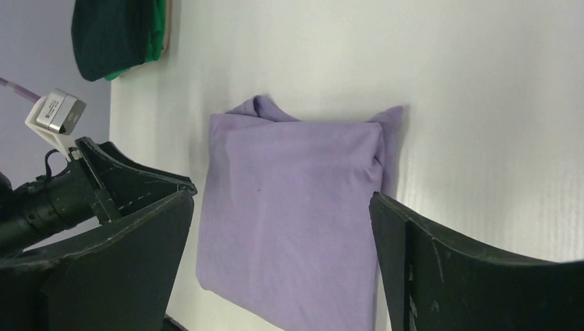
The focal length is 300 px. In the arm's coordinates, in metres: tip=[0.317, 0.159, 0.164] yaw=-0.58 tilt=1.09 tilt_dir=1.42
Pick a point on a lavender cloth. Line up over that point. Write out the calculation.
Lavender cloth: at (286, 256)
Going straight down, the gripper lands at: (388, 191)
Offset right in the image ≈ -0.120 m
Offset up in the image ≈ -0.075 m
Image right, in the arm's axes = (cos(yaw), sin(yaw)) = (cos(-0.58), sin(-0.58)) = (0.836, -0.548)
Image up, in the arm's axes = (-sin(yaw), cos(yaw)) = (0.548, 0.836)
Move = offset right × image right + offset up × image up = -0.120 × (0.836, -0.548) + (-0.075) × (0.548, 0.836) = (-0.141, 0.003) m
Goal = tip + move = (0.317, 0.159) + (-0.141, 0.003) = (0.176, 0.162) m
Distance to move = √((-0.141)² + 0.003²) = 0.141 m
Lined up before the move (within 0.02 m)? 0.141 ≥ 0.02, so no
